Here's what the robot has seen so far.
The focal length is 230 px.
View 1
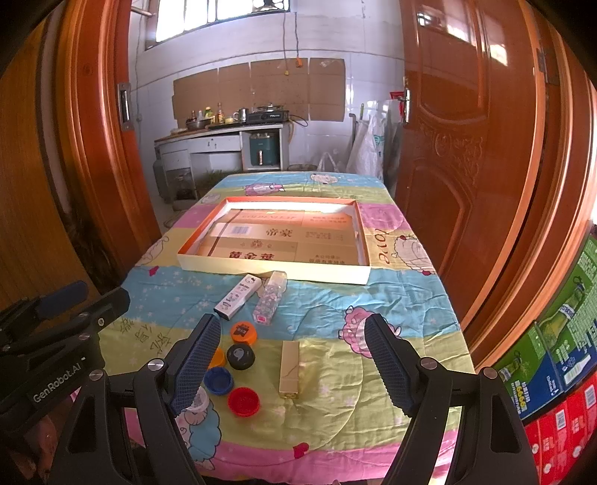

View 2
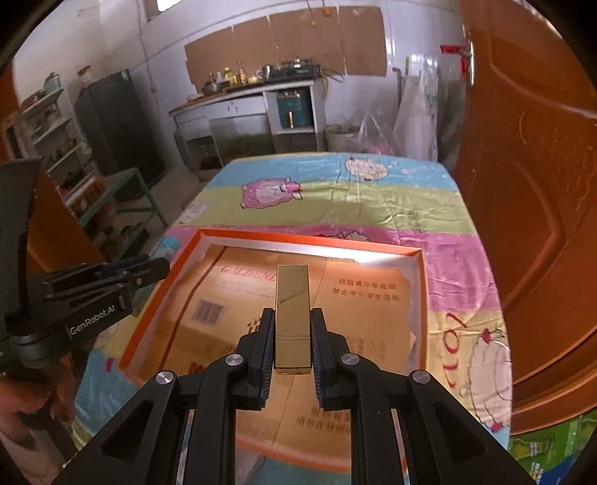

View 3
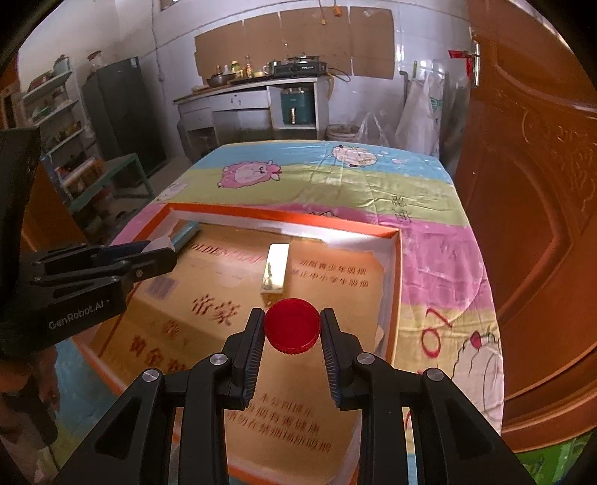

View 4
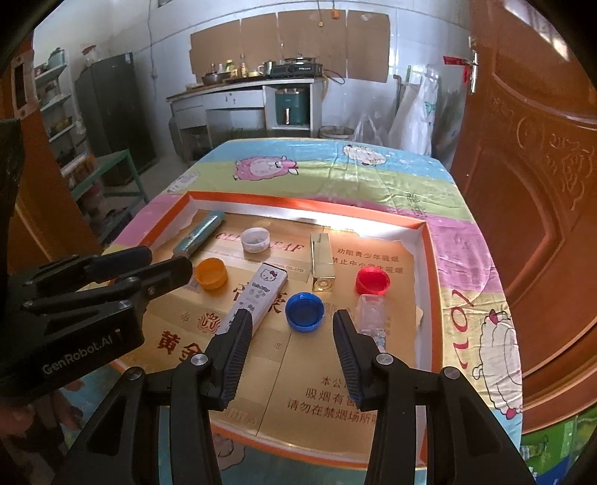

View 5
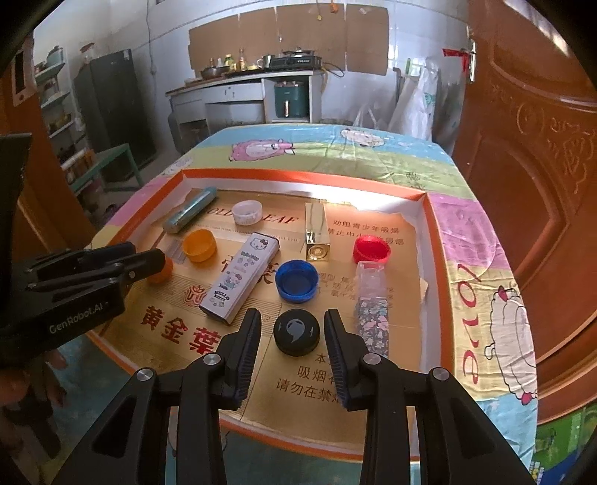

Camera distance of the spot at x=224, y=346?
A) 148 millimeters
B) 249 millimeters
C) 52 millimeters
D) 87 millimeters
D
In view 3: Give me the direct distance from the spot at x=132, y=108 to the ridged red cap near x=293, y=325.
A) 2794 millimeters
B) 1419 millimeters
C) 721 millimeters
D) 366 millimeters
A
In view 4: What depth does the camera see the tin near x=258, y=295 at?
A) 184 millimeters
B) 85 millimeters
A
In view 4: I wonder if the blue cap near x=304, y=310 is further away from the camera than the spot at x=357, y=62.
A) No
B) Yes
A
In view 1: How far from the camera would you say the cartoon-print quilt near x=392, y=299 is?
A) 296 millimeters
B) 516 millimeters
A
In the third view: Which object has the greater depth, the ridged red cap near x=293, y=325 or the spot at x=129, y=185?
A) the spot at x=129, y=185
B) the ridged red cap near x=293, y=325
A
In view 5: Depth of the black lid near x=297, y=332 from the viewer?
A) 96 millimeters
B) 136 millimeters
B
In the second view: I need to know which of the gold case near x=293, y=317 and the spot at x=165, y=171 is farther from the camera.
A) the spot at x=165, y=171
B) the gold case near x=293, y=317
A
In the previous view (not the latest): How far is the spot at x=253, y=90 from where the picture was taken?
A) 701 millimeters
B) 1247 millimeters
B
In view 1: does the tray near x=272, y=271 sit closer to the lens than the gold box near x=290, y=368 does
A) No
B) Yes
A
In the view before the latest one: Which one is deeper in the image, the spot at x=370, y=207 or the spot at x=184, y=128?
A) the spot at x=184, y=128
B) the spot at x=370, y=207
A
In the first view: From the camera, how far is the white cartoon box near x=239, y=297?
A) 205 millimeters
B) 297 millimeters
B
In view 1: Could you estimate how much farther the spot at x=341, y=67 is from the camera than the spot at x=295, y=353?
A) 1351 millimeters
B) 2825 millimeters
A
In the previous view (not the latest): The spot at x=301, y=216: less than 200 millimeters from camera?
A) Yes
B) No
B
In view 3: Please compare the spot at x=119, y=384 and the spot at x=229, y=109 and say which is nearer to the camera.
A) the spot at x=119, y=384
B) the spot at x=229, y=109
A
